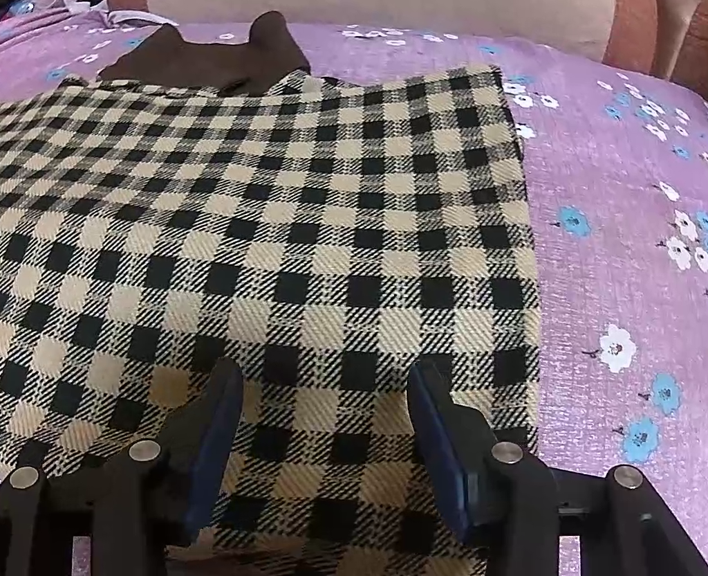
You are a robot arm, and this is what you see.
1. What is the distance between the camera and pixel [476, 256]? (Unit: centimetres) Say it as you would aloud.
Sixteen centimetres
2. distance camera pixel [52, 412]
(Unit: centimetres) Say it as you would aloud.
Twelve centimetres
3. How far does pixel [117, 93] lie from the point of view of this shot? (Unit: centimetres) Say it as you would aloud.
Twenty-five centimetres
